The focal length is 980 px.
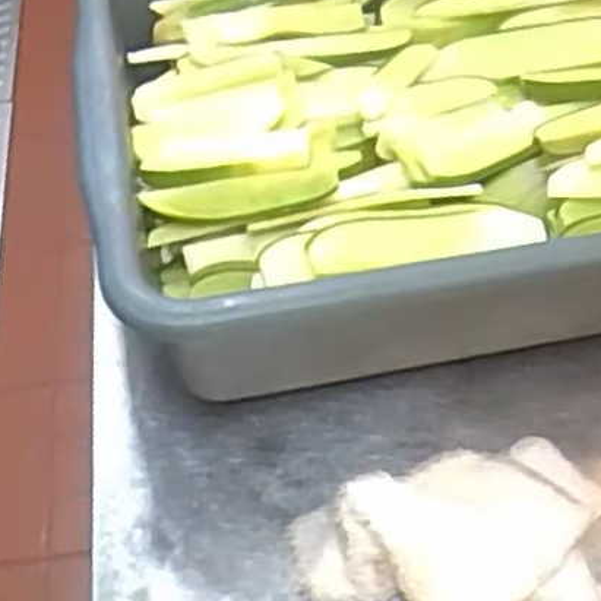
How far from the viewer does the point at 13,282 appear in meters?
1.970

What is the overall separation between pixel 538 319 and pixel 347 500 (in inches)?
7.17

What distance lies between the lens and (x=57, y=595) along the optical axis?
143.6cm

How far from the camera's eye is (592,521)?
24.90 inches

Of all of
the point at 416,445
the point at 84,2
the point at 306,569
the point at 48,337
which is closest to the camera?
the point at 306,569

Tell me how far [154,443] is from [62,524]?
2.894 ft

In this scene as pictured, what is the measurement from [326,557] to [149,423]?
163 millimetres

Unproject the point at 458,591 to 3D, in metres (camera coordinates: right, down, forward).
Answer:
(0.093, 0.171, 0.585)

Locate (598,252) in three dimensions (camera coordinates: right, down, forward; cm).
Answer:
(18.5, -3.0, 59.7)

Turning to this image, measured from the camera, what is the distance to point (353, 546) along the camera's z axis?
58.6 centimetres

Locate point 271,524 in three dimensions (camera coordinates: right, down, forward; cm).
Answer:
(-1.8, 14.4, 64.6)

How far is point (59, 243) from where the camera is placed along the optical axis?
6.429 feet

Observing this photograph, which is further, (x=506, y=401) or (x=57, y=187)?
(x=57, y=187)

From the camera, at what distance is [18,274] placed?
198.0 centimetres

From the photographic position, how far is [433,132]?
70.7cm

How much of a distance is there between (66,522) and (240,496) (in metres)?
0.912

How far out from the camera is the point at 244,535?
2.087 ft

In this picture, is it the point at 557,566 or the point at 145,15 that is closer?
the point at 557,566

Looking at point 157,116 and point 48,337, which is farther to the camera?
point 48,337

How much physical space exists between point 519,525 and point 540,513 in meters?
0.023

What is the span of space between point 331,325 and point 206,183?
0.129m

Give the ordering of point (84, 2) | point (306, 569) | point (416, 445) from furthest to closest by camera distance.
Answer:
point (84, 2)
point (416, 445)
point (306, 569)

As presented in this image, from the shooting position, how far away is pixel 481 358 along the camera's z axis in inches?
28.28
